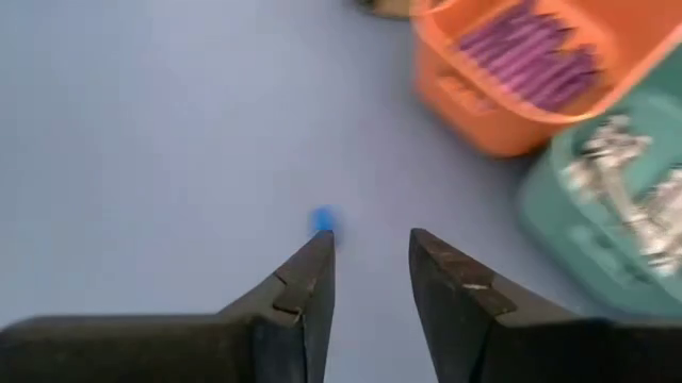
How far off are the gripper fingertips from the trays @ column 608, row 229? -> Distance is 9.7 cm.
